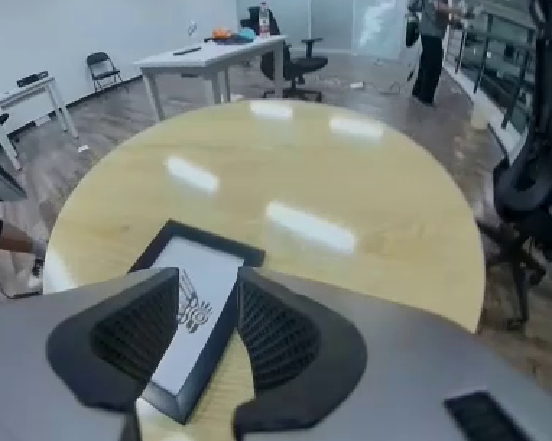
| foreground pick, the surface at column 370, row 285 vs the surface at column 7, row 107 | the surface at column 370, row 285 |
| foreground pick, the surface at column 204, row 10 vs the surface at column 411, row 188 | the surface at column 411, row 188 |
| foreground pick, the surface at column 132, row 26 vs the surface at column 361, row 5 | the surface at column 132, row 26 |
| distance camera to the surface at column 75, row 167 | 1.35 m |
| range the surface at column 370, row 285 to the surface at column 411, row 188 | 0.17 m |
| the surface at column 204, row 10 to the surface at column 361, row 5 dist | 3.83 m |
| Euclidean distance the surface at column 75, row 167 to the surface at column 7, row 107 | 1.04 m |
